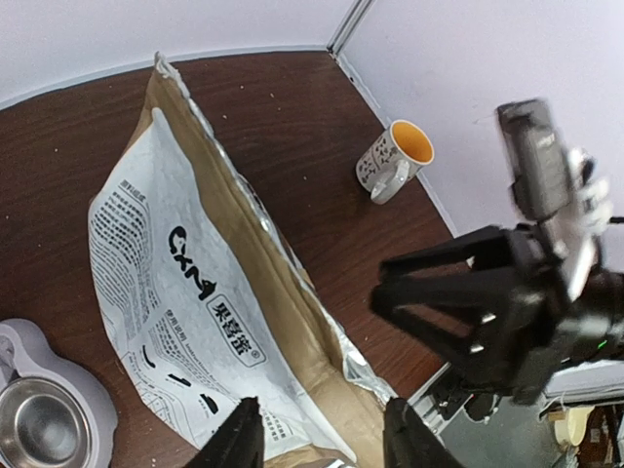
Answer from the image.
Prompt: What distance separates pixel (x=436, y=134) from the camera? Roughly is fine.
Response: 0.64 metres.

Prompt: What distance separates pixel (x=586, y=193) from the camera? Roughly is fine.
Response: 0.11 metres.

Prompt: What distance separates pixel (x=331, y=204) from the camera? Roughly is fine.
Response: 0.53 metres.

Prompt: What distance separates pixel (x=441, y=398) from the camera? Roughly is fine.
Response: 0.48 metres.

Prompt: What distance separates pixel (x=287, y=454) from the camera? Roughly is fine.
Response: 0.18 metres.

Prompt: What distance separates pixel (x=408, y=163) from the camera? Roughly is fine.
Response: 0.48 metres.

